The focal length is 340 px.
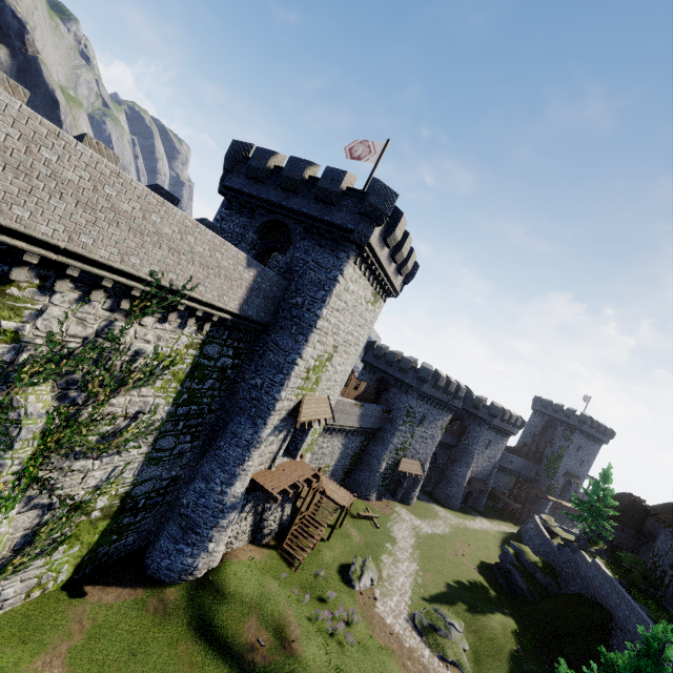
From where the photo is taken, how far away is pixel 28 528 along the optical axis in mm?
12062

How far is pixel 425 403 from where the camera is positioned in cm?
4119

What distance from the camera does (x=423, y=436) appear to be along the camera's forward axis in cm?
4303

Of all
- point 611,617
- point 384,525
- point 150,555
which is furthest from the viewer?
point 384,525

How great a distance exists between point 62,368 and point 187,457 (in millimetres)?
9863

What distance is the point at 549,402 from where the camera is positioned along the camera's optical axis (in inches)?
2822

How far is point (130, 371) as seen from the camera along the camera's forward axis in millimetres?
12438

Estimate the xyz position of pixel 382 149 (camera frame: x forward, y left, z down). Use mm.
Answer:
(20172, -2742, -11189)

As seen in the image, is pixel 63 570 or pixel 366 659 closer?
pixel 63 570

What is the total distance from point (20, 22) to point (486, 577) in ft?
416

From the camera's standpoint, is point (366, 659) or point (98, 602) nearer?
point (98, 602)

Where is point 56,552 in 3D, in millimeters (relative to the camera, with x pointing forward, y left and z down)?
(13531, 11269, 8690)

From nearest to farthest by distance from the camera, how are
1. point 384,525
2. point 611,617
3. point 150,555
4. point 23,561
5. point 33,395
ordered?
point 33,395, point 23,561, point 150,555, point 611,617, point 384,525

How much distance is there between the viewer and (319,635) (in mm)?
17781

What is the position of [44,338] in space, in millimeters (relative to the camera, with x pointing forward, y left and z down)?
(9891, 8577, 46)

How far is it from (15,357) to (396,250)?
1865 centimetres

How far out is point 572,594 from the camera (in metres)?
30.4

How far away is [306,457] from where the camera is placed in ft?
86.2

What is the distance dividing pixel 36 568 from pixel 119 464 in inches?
175

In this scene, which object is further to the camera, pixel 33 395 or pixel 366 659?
pixel 366 659

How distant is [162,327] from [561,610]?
3825 centimetres

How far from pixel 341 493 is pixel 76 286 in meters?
26.2

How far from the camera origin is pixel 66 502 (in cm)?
1251
